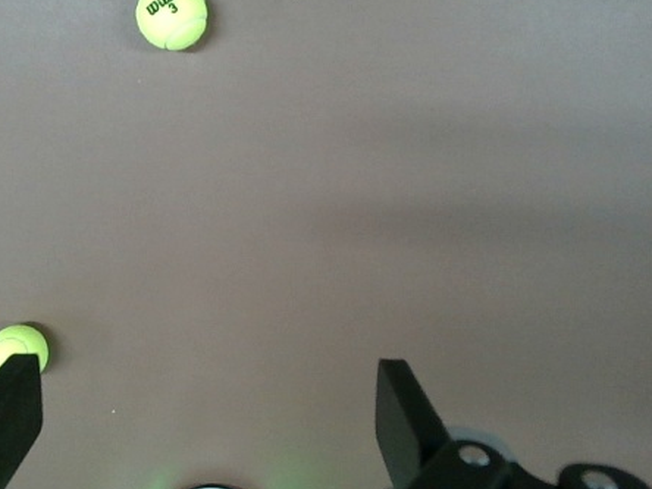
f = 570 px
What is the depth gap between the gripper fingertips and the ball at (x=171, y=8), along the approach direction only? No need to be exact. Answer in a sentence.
The fingertips would come level with the ball at (x=171, y=8) after a forward move of 38 centimeters.
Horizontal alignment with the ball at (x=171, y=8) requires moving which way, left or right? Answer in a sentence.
To bring the tool in line with the ball at (x=171, y=8), nudge it left.
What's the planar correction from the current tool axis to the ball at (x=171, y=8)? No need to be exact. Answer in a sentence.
Aligning the claw with the ball at (x=171, y=8) in the gripper frame takes 6 centimeters left and 18 centimeters up.
